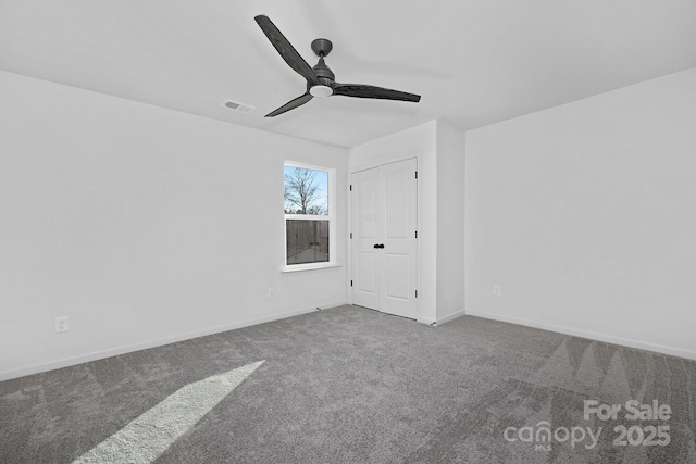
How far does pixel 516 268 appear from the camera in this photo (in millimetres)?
3846

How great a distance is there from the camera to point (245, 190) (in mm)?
3906

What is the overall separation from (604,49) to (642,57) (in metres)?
0.43

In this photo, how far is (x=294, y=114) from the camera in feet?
11.6

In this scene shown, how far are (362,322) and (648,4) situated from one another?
12.2 feet

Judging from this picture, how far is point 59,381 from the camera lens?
2.45 metres

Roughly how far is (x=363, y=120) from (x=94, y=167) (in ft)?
9.32

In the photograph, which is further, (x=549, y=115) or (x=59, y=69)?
(x=549, y=115)

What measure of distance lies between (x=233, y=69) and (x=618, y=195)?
3840 millimetres

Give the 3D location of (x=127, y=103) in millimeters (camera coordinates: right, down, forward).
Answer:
(-2212, -1289, 3088)

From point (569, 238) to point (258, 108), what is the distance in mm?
3719

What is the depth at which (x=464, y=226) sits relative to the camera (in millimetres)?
4348

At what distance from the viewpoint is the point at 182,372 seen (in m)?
2.60

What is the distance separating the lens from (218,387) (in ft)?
7.64

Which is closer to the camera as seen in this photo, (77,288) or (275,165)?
(77,288)

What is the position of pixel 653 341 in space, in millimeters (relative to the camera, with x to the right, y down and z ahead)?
(2870, 1033, 2893)

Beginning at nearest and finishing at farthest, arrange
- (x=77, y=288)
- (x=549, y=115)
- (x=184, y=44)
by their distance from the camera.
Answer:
(x=184, y=44)
(x=77, y=288)
(x=549, y=115)

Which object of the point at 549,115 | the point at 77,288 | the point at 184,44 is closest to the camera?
the point at 184,44

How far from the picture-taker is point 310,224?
4785 millimetres

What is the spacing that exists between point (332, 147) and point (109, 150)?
286cm

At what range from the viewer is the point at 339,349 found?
307 cm

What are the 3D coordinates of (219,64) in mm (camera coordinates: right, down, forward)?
(-1051, -1366, 2508)

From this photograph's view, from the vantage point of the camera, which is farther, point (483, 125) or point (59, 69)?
point (483, 125)
